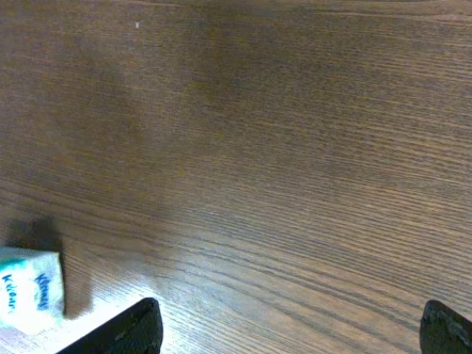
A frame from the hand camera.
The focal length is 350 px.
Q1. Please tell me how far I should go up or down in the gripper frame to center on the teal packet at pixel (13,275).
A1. 73 mm down

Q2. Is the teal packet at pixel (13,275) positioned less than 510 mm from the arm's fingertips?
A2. yes

